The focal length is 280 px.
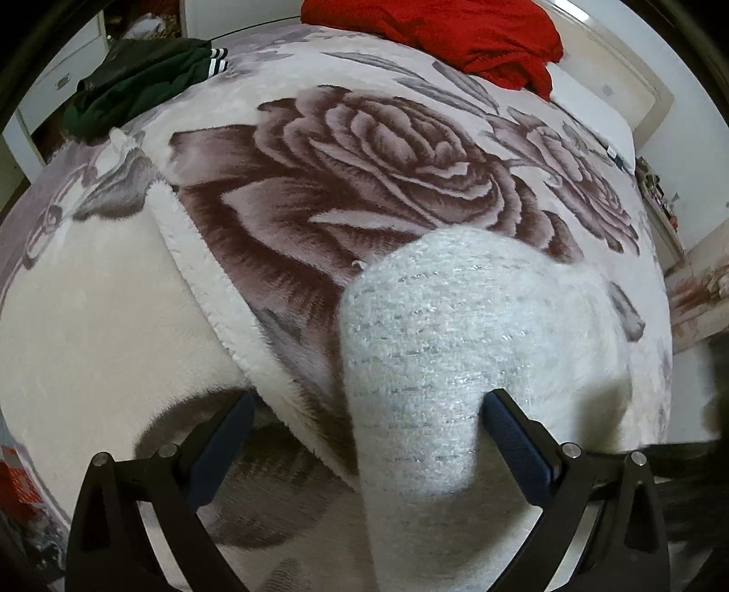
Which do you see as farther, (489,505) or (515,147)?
(515,147)

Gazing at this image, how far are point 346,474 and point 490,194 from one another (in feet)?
0.951

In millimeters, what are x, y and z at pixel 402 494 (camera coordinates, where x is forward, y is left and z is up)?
(105, -17, -85)

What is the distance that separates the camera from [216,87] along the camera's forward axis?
0.872 ft

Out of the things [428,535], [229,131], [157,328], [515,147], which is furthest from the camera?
[515,147]

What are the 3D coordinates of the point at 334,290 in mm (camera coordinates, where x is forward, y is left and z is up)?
(175, 19, 10)

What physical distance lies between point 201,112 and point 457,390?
15.21 inches

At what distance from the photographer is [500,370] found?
119 millimetres

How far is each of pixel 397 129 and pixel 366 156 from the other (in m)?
0.076

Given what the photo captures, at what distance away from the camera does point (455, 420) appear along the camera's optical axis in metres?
0.108

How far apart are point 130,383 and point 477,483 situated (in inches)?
7.87

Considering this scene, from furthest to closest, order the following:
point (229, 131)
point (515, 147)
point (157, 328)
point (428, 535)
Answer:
point (515, 147) → point (229, 131) → point (157, 328) → point (428, 535)

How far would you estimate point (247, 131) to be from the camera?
8.81 inches

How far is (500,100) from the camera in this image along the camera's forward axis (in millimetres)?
422

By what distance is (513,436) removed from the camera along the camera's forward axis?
8.3 cm

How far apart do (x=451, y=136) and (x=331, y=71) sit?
22.4cm

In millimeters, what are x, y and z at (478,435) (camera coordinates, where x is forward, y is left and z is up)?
(105, -50, -56)

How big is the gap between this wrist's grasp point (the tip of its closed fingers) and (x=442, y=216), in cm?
16.7

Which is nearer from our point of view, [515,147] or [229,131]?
[229,131]

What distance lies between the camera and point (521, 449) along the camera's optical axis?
7.6cm

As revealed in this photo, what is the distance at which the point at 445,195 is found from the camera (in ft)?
0.798

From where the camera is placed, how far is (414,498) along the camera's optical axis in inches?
4.02

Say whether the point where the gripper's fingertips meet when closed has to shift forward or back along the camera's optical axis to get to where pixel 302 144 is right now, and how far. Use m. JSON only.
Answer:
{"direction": "forward", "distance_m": 0.097}

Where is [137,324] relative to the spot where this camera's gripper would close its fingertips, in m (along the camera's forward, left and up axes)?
(0.006, 0.147, 0.023)

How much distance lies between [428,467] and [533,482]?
5.0 cm

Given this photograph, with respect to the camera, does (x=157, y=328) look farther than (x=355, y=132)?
No

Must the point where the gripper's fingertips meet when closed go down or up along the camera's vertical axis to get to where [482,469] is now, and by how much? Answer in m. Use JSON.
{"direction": "down", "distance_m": 0.037}
